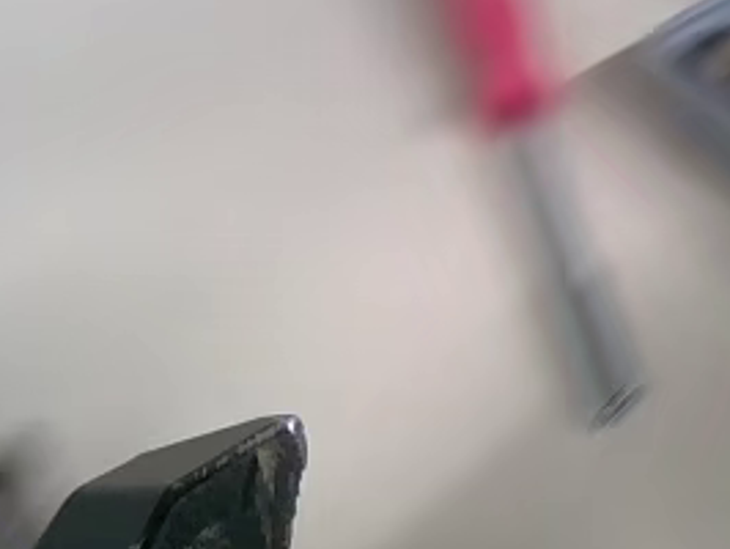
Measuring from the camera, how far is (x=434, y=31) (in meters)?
0.276

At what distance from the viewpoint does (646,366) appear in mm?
210

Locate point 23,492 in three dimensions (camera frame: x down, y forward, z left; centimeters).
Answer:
(3.5, 18.4, 5.3)

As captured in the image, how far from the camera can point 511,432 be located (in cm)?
20.0

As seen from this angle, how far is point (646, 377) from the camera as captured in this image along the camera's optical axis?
209 mm

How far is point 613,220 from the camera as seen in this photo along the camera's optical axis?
0.777ft

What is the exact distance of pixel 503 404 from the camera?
204mm

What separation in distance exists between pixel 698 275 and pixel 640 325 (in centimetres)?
2.1

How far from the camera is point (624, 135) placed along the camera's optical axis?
0.256 m

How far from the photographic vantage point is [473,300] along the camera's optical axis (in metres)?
0.220

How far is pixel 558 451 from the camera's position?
0.647 ft

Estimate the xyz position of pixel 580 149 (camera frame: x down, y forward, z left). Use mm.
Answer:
(-30, 252, -51)

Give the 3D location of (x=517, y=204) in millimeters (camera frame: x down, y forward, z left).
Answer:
(-16, 238, -34)
